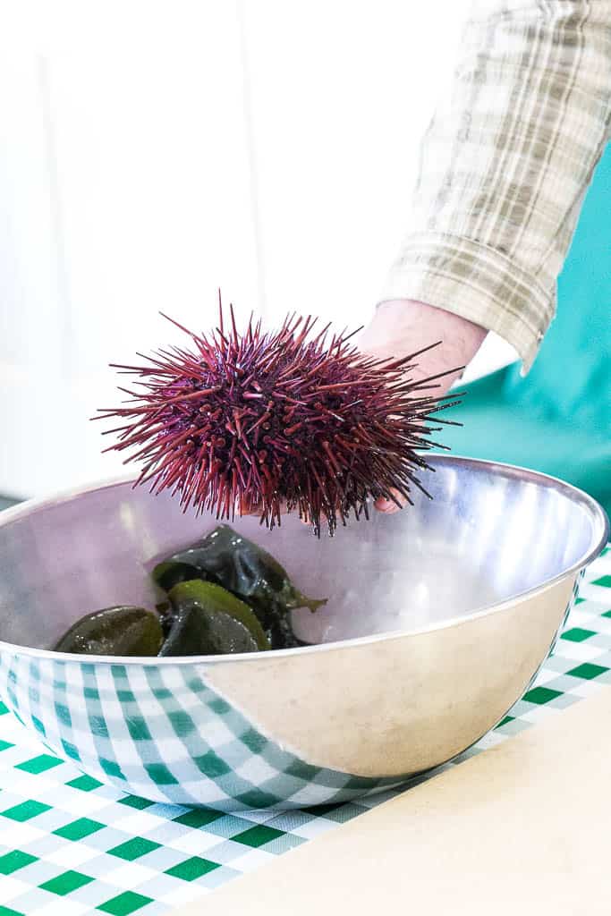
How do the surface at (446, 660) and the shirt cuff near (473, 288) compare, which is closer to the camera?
surface at (446, 660)

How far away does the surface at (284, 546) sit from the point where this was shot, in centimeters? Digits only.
97.7

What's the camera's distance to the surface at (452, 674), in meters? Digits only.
0.791

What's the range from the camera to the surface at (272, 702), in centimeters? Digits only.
77.0

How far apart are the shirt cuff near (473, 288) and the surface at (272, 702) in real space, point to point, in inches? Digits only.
16.4

